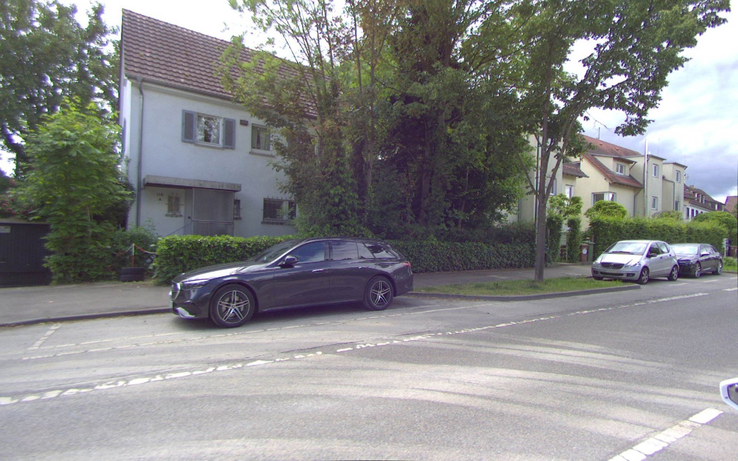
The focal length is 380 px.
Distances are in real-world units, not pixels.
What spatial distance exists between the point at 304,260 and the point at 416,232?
21.0 feet

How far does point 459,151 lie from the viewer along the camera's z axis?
46.1 feet

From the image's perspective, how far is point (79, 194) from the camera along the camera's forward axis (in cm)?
1100

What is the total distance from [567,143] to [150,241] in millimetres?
13214

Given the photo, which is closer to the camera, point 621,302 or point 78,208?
point 621,302

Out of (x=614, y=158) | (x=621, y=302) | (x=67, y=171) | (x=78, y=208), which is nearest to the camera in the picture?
(x=621, y=302)

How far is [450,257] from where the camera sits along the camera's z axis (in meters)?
15.0

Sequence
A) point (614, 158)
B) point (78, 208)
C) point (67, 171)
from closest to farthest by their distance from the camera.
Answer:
point (67, 171), point (78, 208), point (614, 158)

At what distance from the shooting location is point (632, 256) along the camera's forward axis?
46.2 feet

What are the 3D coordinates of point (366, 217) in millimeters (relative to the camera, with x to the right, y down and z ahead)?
(-192, -552, 13470)

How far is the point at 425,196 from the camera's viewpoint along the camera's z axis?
49.5ft

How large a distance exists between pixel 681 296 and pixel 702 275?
335 inches

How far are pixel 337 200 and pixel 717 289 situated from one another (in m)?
11.8

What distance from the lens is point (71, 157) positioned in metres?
10.6

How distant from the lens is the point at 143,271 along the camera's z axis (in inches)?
470

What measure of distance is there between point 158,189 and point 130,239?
10.3 feet

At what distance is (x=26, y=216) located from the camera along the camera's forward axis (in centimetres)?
1260

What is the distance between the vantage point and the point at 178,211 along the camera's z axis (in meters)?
14.5

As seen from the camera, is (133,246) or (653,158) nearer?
(133,246)

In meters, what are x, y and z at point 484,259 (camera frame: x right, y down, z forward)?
(4.76, 1.06, 16.07)

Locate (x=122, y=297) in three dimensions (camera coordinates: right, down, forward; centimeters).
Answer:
(-516, 128, 782)

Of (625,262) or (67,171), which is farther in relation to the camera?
(625,262)

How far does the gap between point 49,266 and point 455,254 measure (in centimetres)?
1461
